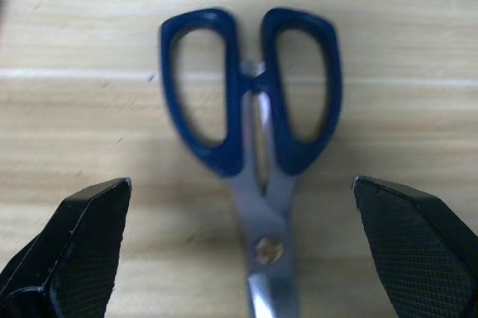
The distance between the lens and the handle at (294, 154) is 0.139 meters.
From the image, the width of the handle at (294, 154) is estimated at 0.036 meters.
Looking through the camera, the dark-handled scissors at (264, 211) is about 0.131 meters away.
